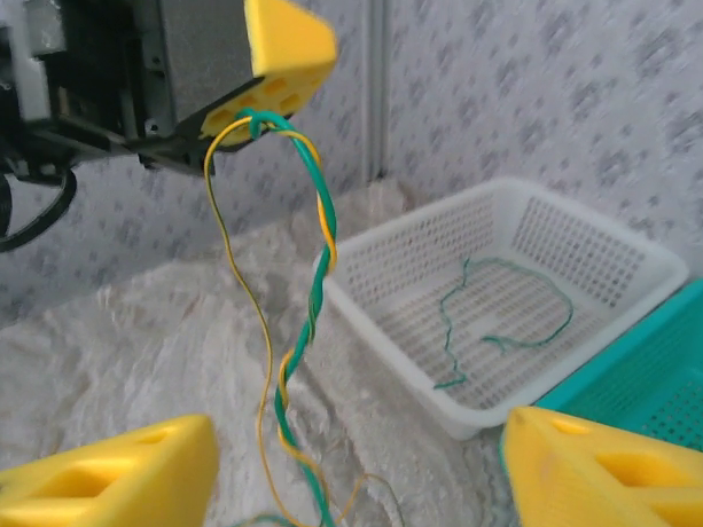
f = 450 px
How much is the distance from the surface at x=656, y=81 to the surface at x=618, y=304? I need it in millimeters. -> Close to 254 mm.
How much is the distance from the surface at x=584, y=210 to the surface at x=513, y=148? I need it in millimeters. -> Close to 137 mm.
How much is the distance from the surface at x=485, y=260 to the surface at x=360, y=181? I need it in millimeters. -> Close to 362 mm.
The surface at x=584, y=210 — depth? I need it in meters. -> I'd say 0.566 m.
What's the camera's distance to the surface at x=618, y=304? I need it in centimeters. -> Somewhere near 54.3 cm.
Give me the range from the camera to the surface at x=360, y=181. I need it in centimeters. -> That's 91.6 cm.
